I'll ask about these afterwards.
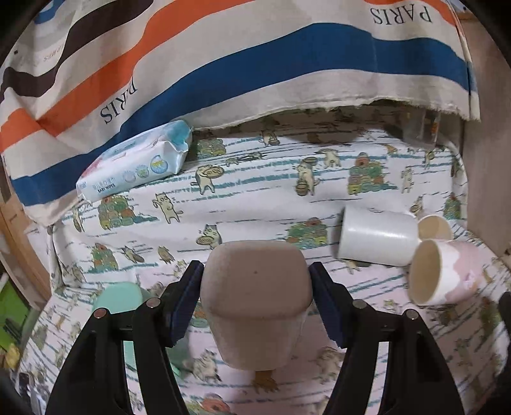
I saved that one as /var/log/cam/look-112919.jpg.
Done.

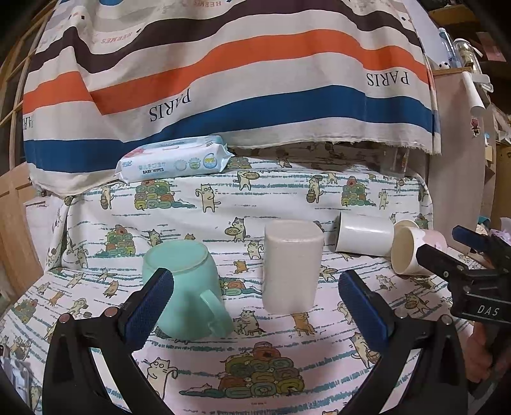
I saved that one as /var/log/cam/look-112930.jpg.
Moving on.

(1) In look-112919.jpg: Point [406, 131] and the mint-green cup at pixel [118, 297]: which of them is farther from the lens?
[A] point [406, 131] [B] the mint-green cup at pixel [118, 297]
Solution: A
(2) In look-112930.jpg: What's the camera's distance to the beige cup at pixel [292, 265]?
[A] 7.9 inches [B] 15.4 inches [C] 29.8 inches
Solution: A
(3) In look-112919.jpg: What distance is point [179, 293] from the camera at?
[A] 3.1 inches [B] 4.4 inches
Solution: A
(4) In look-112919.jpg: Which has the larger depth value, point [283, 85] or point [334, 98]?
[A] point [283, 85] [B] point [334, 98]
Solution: A
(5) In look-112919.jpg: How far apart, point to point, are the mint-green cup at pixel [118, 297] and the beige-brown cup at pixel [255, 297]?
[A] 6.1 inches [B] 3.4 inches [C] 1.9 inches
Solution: A
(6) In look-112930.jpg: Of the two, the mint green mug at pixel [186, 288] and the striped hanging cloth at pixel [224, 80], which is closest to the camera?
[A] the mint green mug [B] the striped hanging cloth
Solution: A
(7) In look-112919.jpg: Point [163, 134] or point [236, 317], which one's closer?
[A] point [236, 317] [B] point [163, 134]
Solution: A
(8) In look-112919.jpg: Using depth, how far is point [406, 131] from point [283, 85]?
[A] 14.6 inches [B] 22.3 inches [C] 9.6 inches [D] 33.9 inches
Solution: C
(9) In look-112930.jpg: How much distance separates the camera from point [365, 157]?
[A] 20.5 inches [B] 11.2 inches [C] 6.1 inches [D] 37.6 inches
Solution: A
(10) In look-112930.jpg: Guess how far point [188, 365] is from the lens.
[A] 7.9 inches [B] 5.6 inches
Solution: B
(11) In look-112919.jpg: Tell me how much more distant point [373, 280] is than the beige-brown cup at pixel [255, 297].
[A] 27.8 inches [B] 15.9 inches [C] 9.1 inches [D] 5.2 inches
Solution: D
